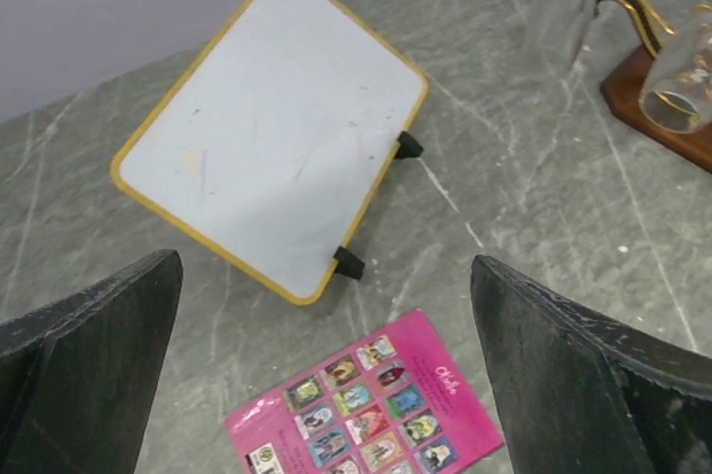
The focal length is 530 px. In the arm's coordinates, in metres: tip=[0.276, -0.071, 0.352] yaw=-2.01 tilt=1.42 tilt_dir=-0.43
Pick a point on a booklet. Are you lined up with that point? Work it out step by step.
Booklet: at (355, 437)
Spot straight below the gripper: (371, 430)
Error right in the image ≈ -0.013 m
Error up in the image ≈ -0.005 m
Image right, in the arm's axes = (cos(yaw), sin(yaw)) = (cos(-2.01), sin(-2.01)) = (-0.425, -0.905)
Image up, in the arm's axes = (-sin(yaw), cos(yaw)) = (0.905, -0.425)
Move = error right · image right + error up · image up = -0.013 · (-0.425, -0.905) + (-0.005) · (0.905, -0.425) = (0.001, 0.014) m
Goal = tip + move = (0.276, -0.071) + (0.001, 0.014) = (0.277, -0.057) m
Distance to move = √(0.001² + 0.014²) = 0.014 m
Lined up (within 0.02 m)? 0.014 < 0.02, so yes
